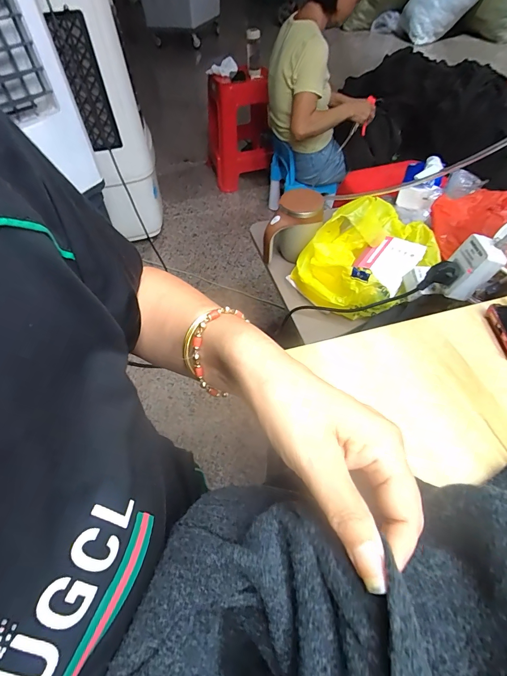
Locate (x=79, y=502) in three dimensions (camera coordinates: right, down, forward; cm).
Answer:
(-8.3, 7.9, 16.6)

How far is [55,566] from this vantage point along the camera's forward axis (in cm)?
15.8

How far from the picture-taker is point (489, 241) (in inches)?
19.88

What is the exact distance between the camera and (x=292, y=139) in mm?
1359

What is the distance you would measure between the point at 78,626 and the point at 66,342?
0.13m

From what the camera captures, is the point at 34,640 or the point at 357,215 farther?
the point at 357,215

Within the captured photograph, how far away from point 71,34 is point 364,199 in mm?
1057

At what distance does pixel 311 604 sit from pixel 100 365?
16.6 cm

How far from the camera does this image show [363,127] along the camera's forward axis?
1314mm

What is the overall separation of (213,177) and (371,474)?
2138mm

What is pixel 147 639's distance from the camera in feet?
0.56

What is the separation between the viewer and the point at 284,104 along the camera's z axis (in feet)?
4.25

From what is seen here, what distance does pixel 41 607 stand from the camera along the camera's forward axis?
0.15 meters

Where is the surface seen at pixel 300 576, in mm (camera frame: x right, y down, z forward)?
(24, 123, 180)

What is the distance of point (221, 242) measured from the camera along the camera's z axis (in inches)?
67.92

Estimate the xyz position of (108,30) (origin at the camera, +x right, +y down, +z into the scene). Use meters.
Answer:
(-0.463, -0.983, 1.112)

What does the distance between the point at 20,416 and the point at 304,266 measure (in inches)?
23.44

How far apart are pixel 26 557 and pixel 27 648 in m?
0.04

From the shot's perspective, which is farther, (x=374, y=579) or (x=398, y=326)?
(x=398, y=326)

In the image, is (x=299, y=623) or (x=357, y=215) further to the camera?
(x=357, y=215)

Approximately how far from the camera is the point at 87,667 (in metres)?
0.17

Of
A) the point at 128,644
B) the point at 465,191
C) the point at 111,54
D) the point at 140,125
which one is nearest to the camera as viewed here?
the point at 128,644

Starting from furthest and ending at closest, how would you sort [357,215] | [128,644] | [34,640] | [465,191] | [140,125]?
[140,125], [465,191], [357,215], [128,644], [34,640]
